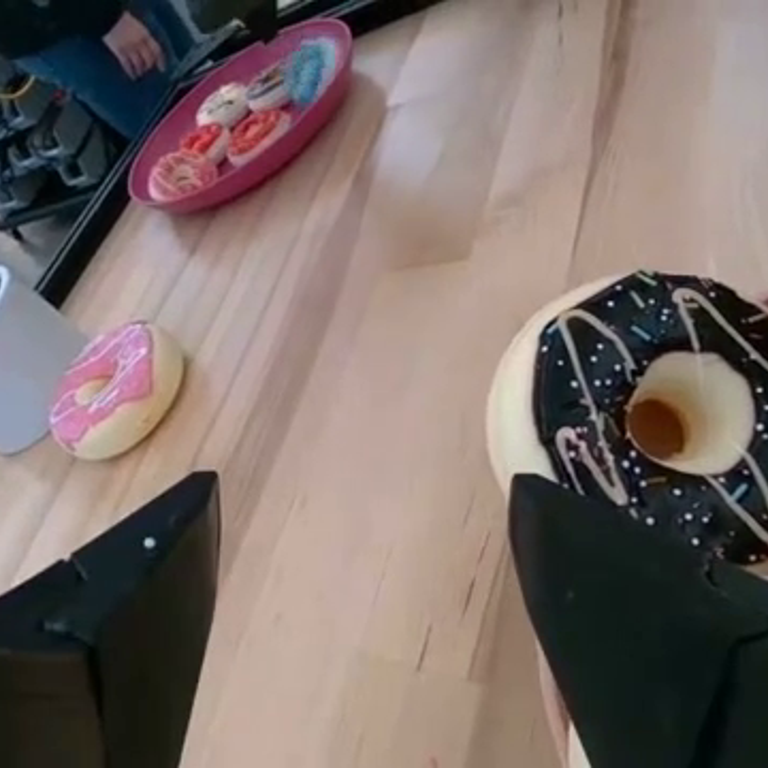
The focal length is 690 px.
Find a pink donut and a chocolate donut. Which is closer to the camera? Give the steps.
Pink donut: pixel (118, 387), depth ≈ 35.2 cm
Chocolate donut: pixel (681, 429), depth ≈ 17.1 cm
Depths: 17.1 < 35.2
Closer to the camera: chocolate donut
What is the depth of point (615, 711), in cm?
7.7
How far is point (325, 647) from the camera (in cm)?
23.5
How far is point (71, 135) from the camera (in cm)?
307.9
